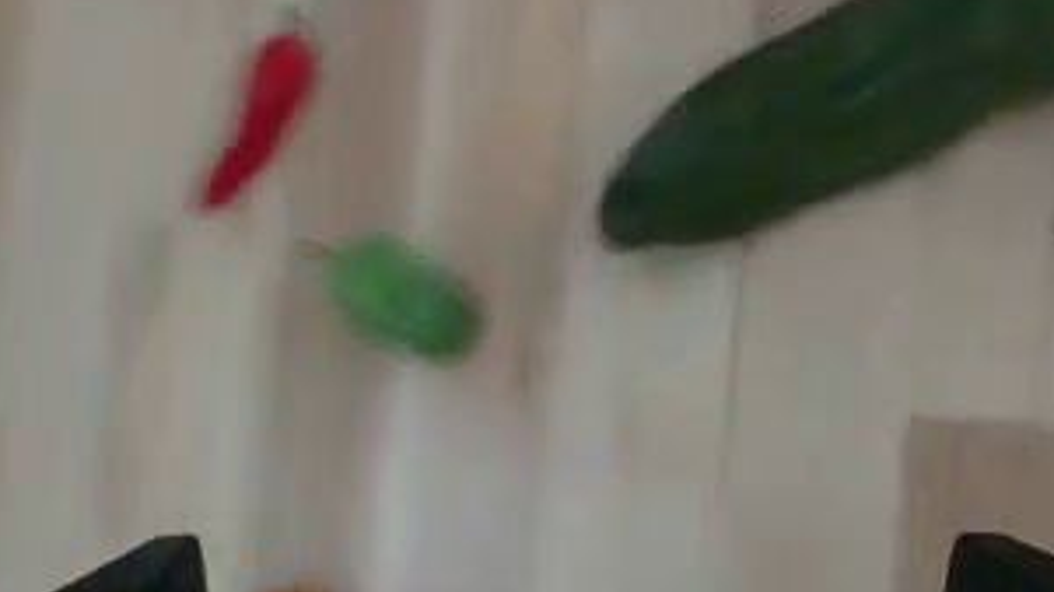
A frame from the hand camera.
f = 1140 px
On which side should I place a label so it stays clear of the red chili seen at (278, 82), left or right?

right

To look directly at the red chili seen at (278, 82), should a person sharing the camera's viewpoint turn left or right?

left

